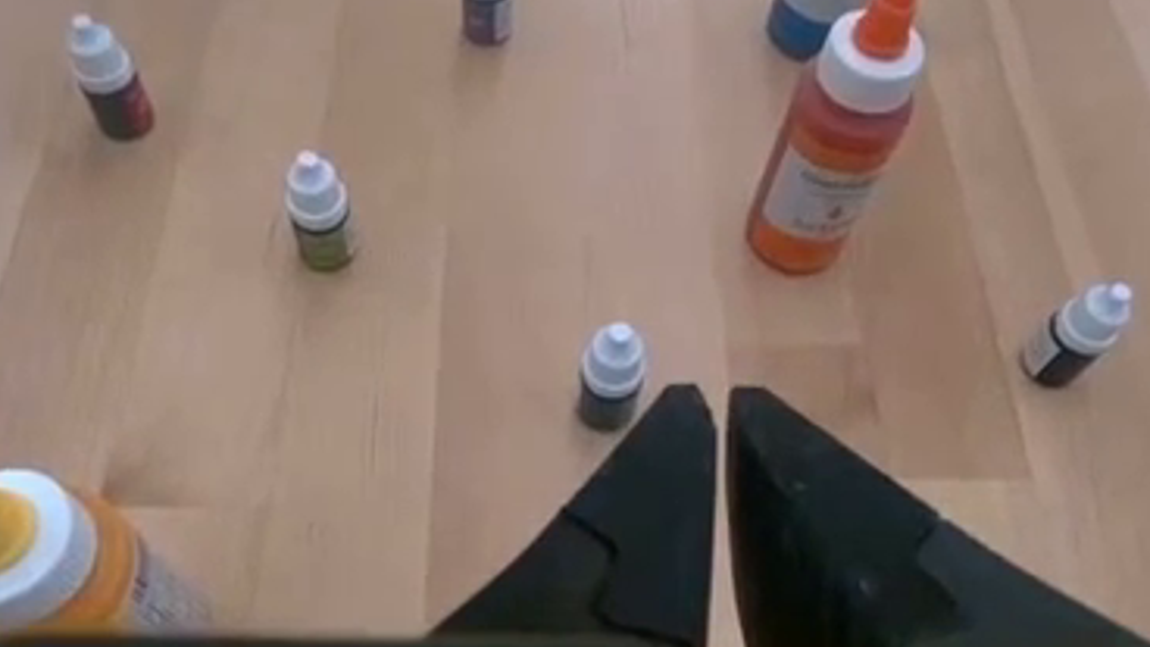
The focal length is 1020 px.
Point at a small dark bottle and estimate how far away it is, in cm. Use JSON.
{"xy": [104, 70], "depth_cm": 33.3}
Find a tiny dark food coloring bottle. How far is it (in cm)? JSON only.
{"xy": [1079, 332], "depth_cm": 31.5}
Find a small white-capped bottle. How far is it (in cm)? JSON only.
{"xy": [314, 192], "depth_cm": 30.7}
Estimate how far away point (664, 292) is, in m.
0.34
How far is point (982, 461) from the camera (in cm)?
32.2
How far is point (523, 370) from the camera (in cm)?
32.4
